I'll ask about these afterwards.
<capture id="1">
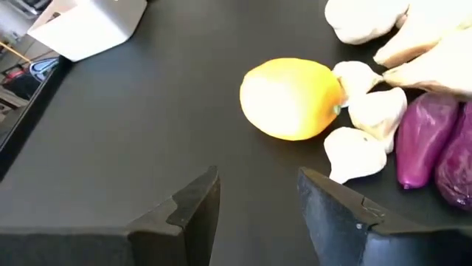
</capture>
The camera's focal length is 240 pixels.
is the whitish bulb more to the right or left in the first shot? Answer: Right
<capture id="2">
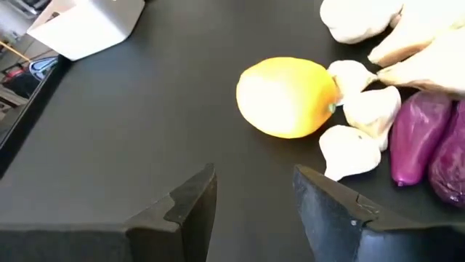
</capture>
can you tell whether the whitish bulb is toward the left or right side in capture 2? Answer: Right
